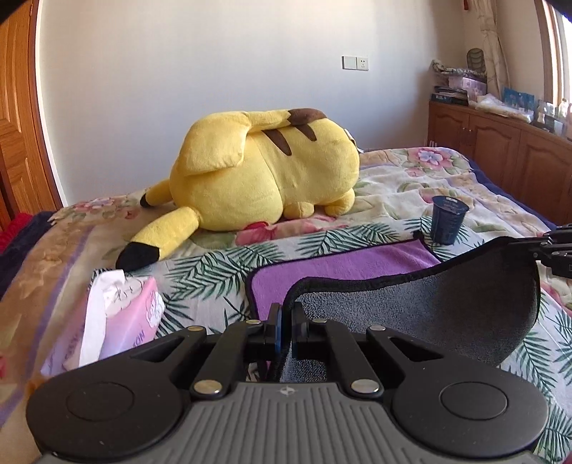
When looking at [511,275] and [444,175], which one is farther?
[444,175]

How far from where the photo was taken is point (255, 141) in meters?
0.460

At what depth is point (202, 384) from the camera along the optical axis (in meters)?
0.058

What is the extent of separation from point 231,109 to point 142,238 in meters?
1.137

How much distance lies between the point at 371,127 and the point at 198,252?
4.659 feet

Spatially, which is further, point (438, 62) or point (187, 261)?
point (438, 62)

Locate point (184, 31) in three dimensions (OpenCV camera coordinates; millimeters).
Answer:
(-535, -1100, 941)

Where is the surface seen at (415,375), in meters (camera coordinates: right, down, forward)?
(0.035, 0.035, 0.061)

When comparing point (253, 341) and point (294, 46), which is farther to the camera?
point (294, 46)

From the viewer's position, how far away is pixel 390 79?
129.6 cm

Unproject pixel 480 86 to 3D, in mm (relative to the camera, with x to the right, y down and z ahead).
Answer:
(1180, -989, 1086)

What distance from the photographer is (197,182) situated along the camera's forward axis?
16.29 inches

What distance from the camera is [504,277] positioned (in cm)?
19.0

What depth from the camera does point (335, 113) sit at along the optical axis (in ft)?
4.495

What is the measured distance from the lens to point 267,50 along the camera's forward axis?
1103 millimetres

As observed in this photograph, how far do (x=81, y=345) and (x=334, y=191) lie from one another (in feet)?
1.546

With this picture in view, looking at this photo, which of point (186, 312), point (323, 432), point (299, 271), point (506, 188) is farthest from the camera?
point (506, 188)

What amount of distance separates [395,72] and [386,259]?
151.3cm

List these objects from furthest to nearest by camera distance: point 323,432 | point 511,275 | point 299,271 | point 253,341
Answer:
point 299,271, point 511,275, point 253,341, point 323,432

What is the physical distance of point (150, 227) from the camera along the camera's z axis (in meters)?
0.378

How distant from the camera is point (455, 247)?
1.228 feet

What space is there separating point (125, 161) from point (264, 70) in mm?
911

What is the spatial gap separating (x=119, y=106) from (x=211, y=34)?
61.1 cm
